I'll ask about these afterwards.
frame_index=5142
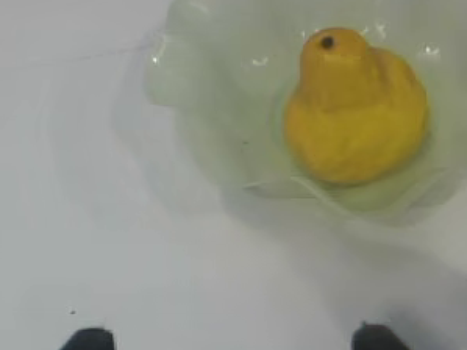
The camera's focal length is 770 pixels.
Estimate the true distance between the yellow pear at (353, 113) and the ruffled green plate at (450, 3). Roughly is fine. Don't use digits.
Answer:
one hundred twenty-nine millimetres
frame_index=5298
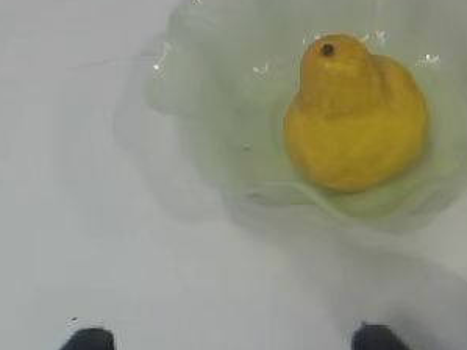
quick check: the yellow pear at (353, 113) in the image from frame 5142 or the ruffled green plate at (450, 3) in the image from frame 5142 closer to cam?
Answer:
the yellow pear
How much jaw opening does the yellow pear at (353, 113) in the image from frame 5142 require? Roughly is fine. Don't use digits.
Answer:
sixty-nine millimetres
